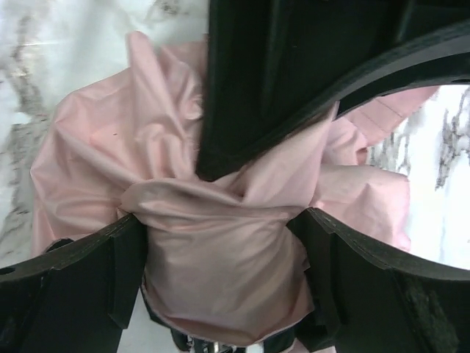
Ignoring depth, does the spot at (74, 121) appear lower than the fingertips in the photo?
No.
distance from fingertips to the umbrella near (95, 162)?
Around 2.6 in.
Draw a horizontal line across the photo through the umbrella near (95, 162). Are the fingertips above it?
No.
